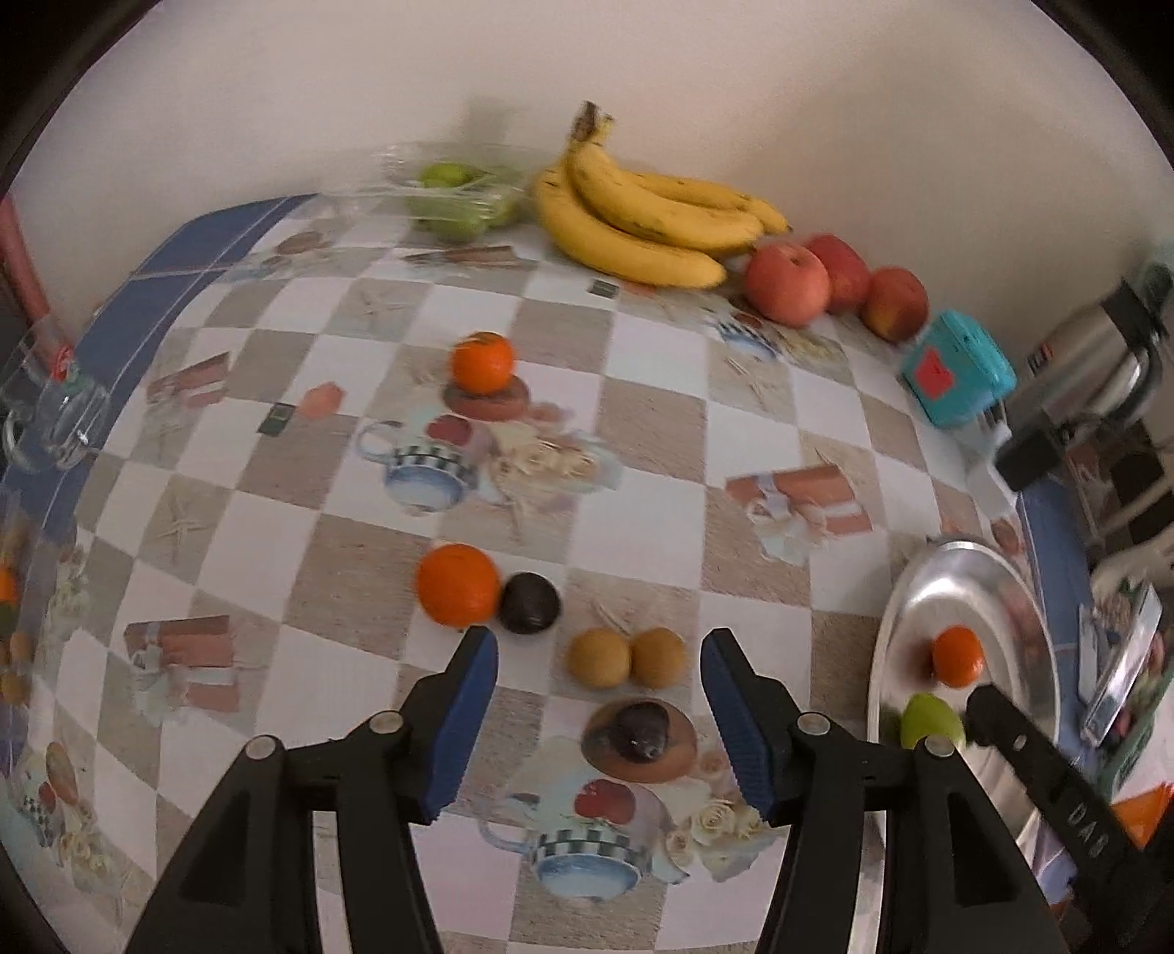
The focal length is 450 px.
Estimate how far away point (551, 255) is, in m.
0.33
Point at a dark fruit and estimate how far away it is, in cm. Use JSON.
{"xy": [532, 604], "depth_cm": 18.6}
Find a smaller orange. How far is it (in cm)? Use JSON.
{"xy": [483, 359], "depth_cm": 22.9}
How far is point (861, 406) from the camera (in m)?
0.30
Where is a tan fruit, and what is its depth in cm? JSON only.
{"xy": [658, 650], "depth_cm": 18.4}
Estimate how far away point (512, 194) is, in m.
0.28
